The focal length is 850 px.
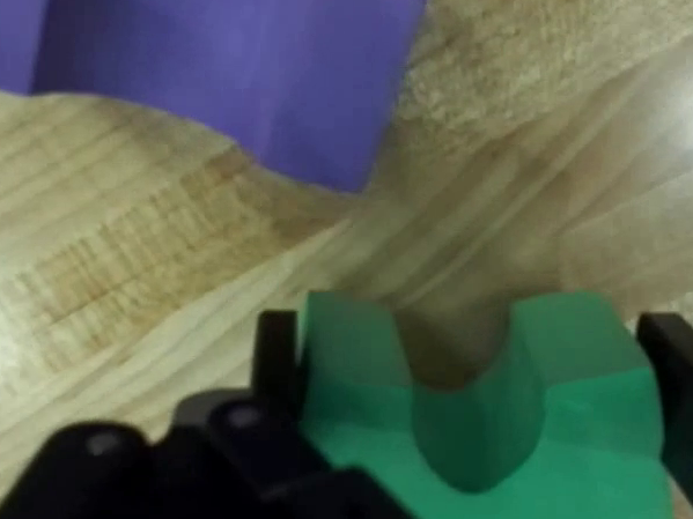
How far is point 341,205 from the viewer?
7.04 inches

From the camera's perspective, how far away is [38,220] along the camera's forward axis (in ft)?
0.588

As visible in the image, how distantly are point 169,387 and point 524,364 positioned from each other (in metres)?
0.082

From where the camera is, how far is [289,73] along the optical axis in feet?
0.444

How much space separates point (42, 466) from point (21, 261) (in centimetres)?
8.8

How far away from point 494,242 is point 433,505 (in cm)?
6.2

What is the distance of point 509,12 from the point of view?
165 millimetres

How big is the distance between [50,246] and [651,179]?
0.128 meters

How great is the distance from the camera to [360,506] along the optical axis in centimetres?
9.3

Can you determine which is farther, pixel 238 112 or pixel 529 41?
pixel 529 41

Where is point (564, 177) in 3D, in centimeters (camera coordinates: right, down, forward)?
(4.5, -1.7, 17.8)

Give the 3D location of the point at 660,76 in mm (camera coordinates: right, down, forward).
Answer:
(62, -36, 171)

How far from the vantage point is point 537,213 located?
180 millimetres

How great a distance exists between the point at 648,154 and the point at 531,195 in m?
0.025

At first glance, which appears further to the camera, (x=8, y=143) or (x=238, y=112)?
(x=8, y=143)

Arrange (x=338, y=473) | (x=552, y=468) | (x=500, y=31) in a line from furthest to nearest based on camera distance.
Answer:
(x=500, y=31) > (x=552, y=468) > (x=338, y=473)

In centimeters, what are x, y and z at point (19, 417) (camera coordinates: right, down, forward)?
(-7.7, 3.7, 19.6)

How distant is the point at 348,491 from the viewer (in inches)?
3.78

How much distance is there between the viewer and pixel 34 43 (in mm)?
132

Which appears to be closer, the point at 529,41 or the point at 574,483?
the point at 574,483

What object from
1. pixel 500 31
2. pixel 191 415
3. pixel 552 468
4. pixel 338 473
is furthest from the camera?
pixel 500 31

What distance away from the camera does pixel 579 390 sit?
0.477 ft

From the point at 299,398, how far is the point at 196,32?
0.065 m
